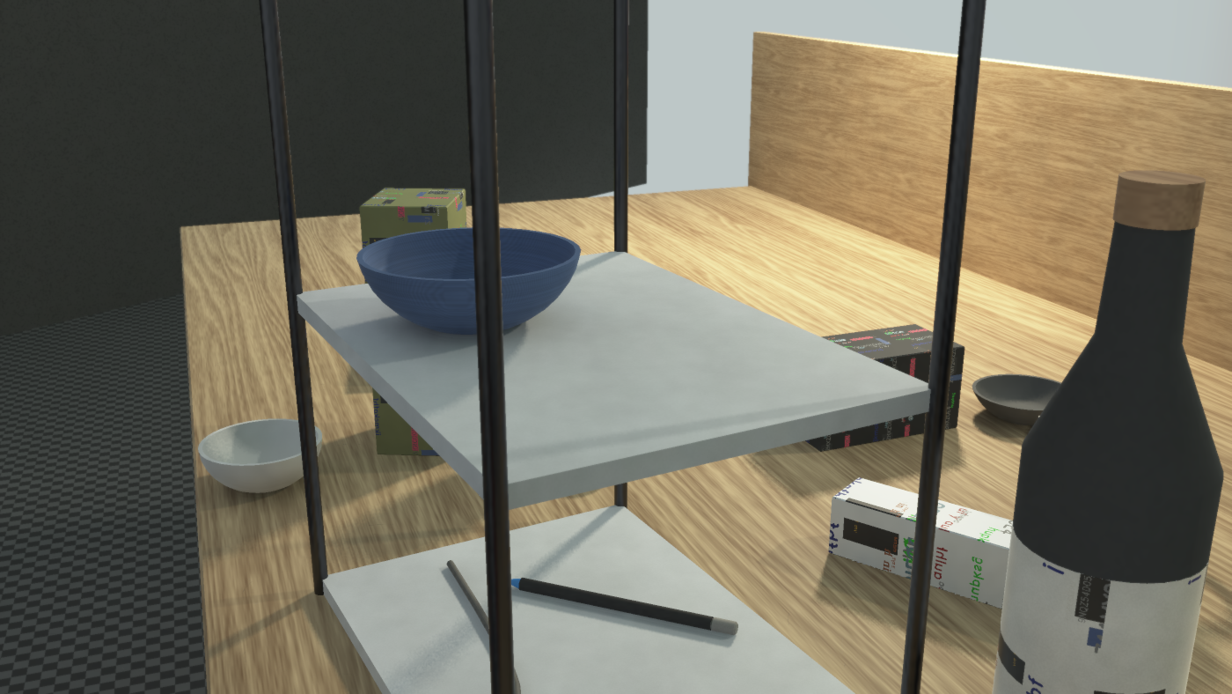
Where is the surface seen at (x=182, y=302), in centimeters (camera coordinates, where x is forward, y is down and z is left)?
(422.3, -16.1, 157.4)

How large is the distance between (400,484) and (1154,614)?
570 mm

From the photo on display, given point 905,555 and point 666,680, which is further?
point 905,555

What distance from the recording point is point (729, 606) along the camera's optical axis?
2.291 ft

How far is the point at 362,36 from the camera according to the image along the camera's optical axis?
15.569 ft

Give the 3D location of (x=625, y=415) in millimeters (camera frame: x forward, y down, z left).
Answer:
(493, 29, -4)

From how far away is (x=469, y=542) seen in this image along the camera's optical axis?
0.774 m

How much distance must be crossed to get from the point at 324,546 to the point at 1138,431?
1.582 feet

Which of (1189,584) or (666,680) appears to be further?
(666,680)

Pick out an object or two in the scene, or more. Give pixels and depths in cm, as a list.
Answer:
- bottle (1118, 479): 44.2 cm
- pen (627, 606): 68.7 cm

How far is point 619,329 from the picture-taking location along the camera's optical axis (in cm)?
60.6

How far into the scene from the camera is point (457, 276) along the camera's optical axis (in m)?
0.657

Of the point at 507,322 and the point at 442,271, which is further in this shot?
the point at 442,271

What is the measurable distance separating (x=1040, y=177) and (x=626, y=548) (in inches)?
32.48

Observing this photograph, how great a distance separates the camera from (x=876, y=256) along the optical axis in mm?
1560

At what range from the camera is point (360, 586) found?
0.720 metres

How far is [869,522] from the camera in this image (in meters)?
0.757

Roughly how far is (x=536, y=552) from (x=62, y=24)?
370.6 cm
